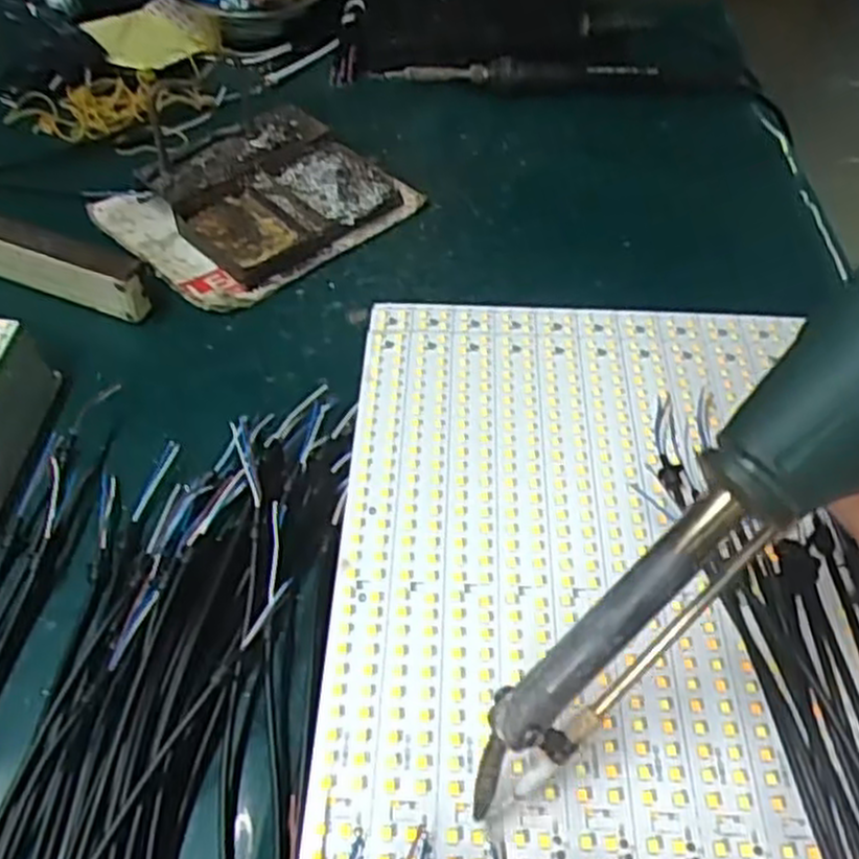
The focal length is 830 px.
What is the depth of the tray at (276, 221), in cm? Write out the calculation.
Endpoints: (86, 210), (424, 195)
True size ≈ 18.8 cm
Size in pixels = √((424 − 86)² + (210 − 195)²) = 338 px
Depth = focal length × true size / size in pixels = 830 × 18.8 / 338 = 46.2 cm
